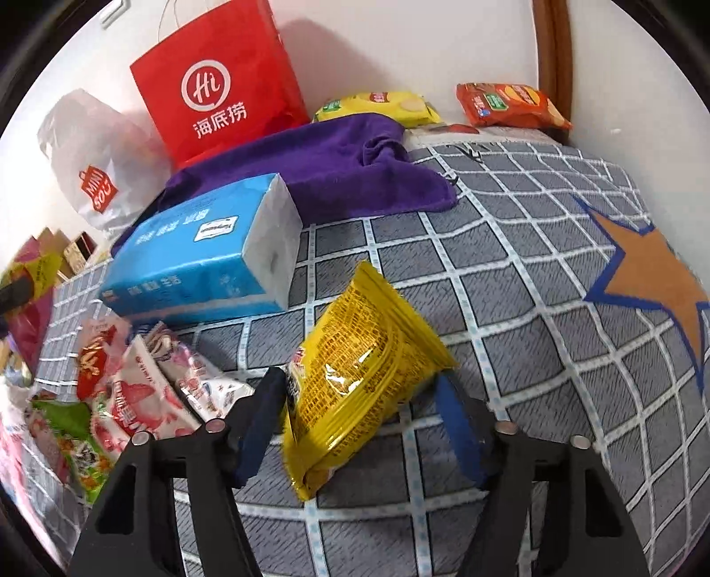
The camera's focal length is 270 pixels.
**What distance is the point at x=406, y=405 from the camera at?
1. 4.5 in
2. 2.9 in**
1. 4.5 in

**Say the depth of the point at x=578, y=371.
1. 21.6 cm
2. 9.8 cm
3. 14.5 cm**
2. 9.8 cm

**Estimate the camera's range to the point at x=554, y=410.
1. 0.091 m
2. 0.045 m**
1. 0.091 m

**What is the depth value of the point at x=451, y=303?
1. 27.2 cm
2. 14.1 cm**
2. 14.1 cm

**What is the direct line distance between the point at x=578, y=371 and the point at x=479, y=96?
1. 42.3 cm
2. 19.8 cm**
1. 42.3 cm

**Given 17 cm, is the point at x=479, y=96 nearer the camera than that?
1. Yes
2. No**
2. No

